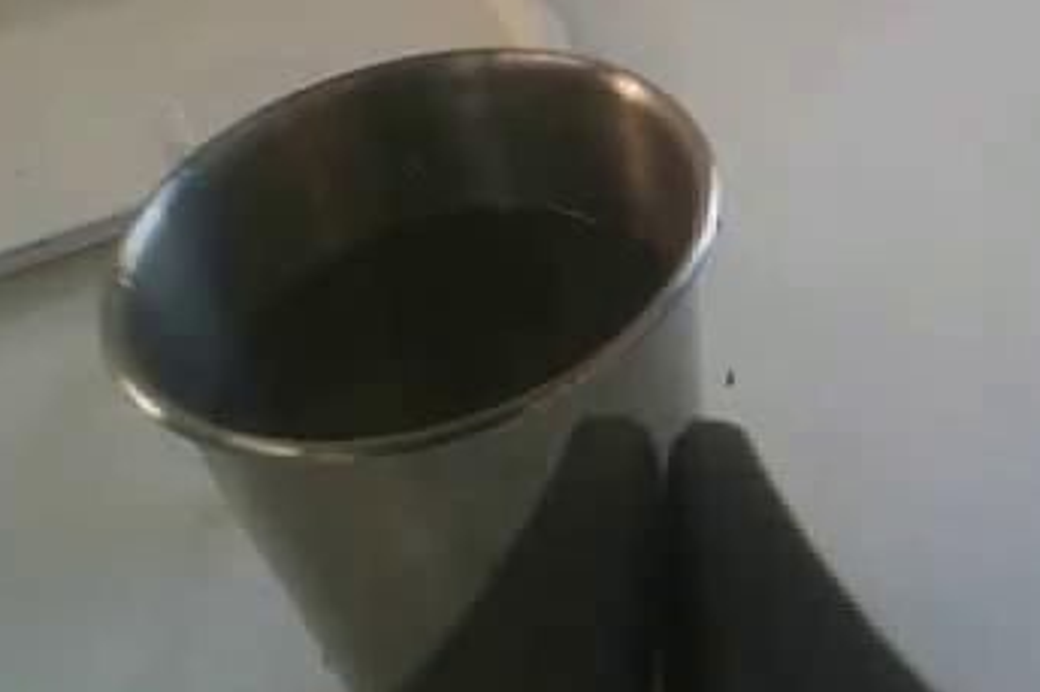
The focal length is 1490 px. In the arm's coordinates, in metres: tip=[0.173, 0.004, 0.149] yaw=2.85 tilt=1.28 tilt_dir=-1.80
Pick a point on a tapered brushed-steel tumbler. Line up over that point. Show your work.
Tapered brushed-steel tumbler: at (418, 273)
Where the gripper would land: below the picture
Error right in the picture ≈ -0.051 m
Error up in the picture ≈ 0.122 m
Picture right, in the arm's axes = (cos(yaw), sin(yaw)) = (cos(2.85), sin(2.85)) = (-0.958, 0.287)
Picture up, in the arm's axes = (-sin(yaw), cos(yaw)) = (-0.287, -0.958)
Move = error right · picture right + error up · picture up = -0.051 · (-0.958, 0.287) + 0.122 · (-0.287, -0.958) = (0.014, -0.132) m
New position = tip + move = (0.173, 0.004) + (0.014, -0.132) = (0.187, -0.128) m
Distance to move = √(0.014² + (-0.132)²) = 0.133 m
Lined up before the move (within 0.02 m)? 0.133 ≥ 0.02, so no
